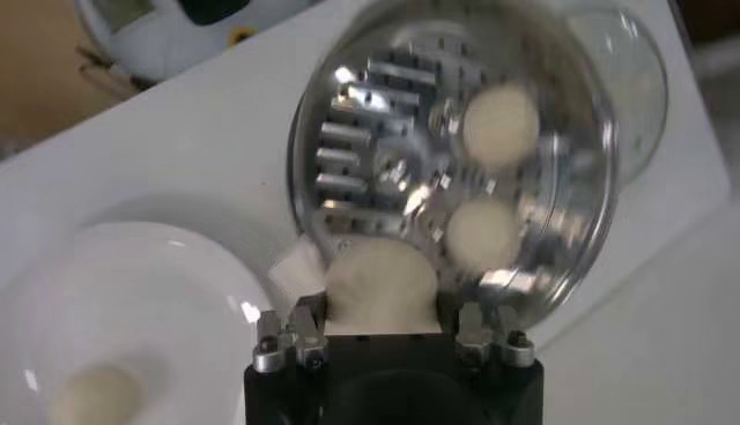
(1) I'd like the distance from the camera to the held baozi at (382, 283).
Solution: 23.2 cm.
(2) depth of point (87, 91)
Solution: 106.3 cm.
(3) Point (702, 404) and point (508, 321): which one is nearer to the camera?
Solution: Point (508, 321).
(4) Point (257, 172) closer than point (661, 312)?
Solution: Yes.
